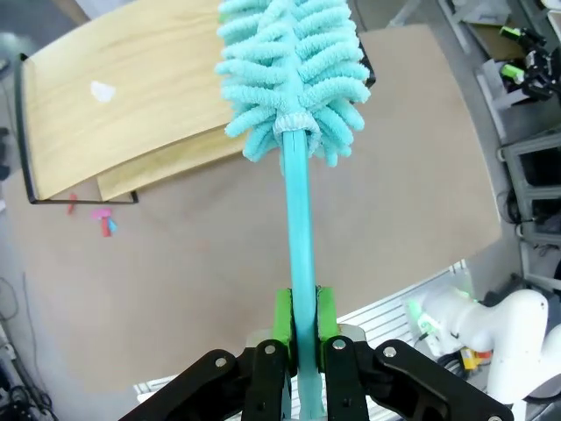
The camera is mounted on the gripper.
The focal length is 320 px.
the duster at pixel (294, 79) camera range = 12 cm
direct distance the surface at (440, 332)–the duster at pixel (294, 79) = 86 cm
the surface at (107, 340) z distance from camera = 63 cm
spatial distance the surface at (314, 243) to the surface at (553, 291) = 182 cm
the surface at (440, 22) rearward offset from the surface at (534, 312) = 115 cm
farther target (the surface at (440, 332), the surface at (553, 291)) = the surface at (553, 291)
